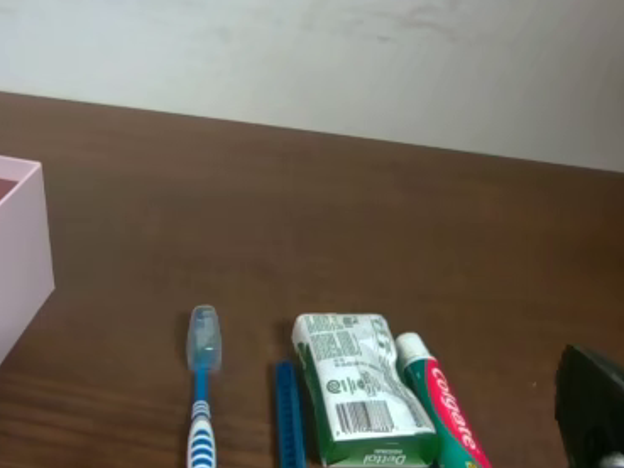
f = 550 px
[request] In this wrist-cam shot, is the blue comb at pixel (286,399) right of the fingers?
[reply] Yes
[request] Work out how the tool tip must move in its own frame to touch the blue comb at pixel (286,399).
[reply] Right by 0.018m, down by 0.151m, forward by 0.144m
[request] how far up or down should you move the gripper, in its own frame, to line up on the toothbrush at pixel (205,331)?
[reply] Down by 0.131m
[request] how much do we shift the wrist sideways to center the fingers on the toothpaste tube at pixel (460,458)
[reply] Right by 0.098m
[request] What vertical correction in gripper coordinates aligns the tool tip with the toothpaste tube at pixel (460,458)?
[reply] Down by 0.151m
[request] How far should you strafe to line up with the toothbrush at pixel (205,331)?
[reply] Left by 0.026m
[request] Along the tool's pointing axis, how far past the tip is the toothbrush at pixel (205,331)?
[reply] 0.174m
